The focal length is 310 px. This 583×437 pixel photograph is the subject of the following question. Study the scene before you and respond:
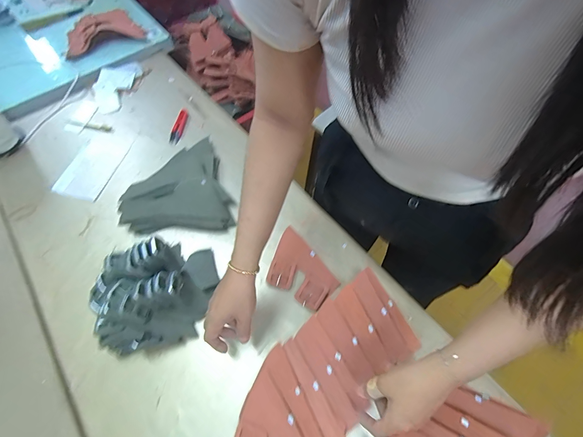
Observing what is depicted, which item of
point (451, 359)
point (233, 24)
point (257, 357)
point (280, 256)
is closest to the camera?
point (451, 359)

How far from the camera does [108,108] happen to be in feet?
2.586

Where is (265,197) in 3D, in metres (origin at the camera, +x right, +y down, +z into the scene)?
(-0.035, -0.028, 0.417)

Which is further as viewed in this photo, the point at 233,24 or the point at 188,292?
the point at 233,24

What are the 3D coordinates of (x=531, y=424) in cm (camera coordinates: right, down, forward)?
(32.9, 28.2, 42.4)

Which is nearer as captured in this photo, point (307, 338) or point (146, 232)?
point (307, 338)

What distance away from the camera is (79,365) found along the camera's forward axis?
0.503 m

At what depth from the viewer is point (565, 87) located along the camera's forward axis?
0.168 metres

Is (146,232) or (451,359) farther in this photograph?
(146,232)

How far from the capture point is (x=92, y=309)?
1.724 ft

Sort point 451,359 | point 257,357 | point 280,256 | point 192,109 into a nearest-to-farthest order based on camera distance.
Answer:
point 451,359, point 257,357, point 280,256, point 192,109

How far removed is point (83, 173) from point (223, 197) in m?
0.341

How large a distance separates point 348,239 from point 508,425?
34.6 centimetres

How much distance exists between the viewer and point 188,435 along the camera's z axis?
0.453 metres

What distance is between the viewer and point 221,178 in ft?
2.222

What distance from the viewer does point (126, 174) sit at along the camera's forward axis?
2.259 ft

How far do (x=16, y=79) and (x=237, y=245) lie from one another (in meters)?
0.871

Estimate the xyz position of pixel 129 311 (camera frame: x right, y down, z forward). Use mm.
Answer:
(-244, 140, 467)

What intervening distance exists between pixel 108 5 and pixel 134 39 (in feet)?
0.705

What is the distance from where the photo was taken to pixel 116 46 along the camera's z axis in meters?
0.877

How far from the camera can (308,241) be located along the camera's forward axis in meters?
0.584

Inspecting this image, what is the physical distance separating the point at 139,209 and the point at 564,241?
62.7cm

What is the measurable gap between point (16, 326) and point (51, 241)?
0.539 ft
